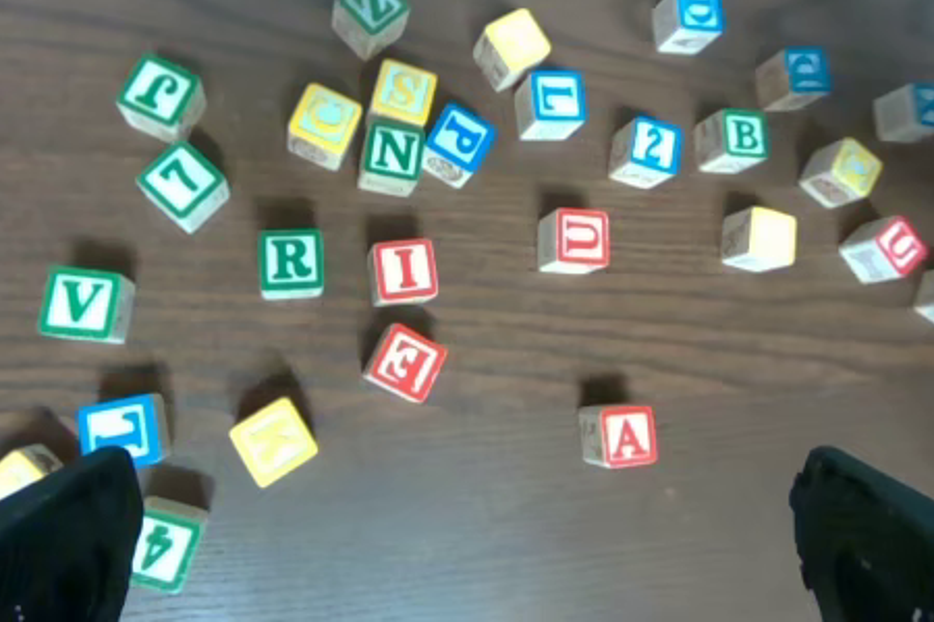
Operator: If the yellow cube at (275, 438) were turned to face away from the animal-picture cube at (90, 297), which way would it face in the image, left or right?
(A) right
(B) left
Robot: A
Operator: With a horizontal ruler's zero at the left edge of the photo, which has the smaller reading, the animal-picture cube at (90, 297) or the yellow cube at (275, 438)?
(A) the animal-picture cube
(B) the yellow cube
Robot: A
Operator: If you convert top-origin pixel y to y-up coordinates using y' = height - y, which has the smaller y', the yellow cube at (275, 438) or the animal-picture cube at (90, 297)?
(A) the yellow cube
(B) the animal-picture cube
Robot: A
